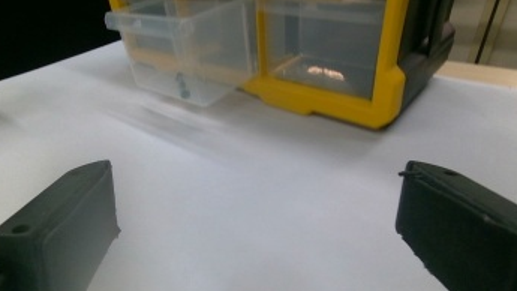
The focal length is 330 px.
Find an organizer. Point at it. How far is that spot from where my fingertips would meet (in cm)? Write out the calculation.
Where the fingertips would meet: at (251, 173), depth ~ 11.2 cm
Organizer: at (330, 44), depth ~ 27.9 cm
Forward = object depth - fingertip depth = 27.9 - 11.2 = 16.7 cm
Right of the fingertips ~ 8.1 cm
Down from the fingertips ~ -10.1 cm
Straight-line distance = sqrt(forward**2 + right**2 + down**2) = sqrt(16.7**2 + 8.1**2 + (-10.1)**2) = 21.1 cm
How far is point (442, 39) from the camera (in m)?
0.296
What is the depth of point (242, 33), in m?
0.301
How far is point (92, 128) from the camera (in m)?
0.345
